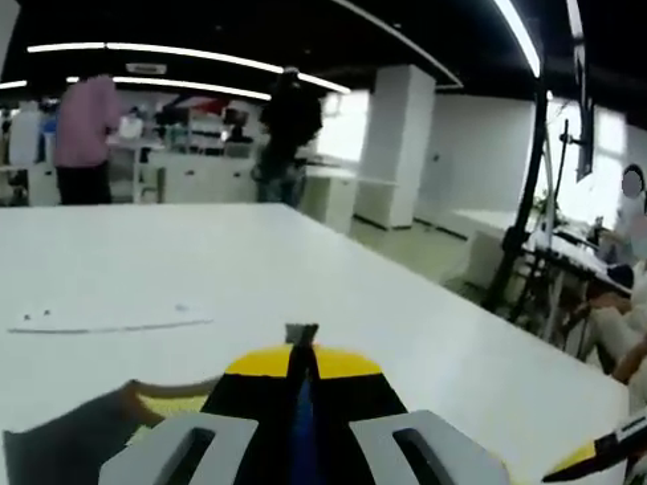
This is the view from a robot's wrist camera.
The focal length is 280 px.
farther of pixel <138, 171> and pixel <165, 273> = pixel <138, 171>
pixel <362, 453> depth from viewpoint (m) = 0.048
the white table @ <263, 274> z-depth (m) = 0.487
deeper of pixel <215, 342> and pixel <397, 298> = pixel <397, 298>
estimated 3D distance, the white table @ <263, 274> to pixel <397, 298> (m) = 0.241
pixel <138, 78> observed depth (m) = 4.273
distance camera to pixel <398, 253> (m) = 3.201
